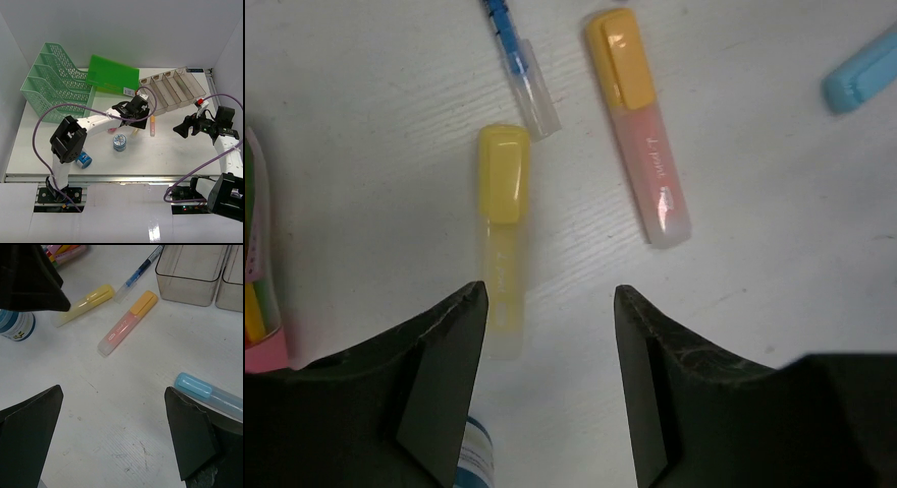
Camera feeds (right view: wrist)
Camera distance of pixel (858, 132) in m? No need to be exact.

0.23

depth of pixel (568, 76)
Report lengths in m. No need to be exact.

0.19

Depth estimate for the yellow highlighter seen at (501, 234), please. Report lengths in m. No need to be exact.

0.19

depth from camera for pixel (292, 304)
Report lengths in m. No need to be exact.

0.19

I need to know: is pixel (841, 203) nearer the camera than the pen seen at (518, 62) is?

No

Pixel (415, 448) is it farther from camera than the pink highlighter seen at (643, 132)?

No

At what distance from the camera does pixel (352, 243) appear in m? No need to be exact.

0.19

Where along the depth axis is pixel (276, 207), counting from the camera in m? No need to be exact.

0.18

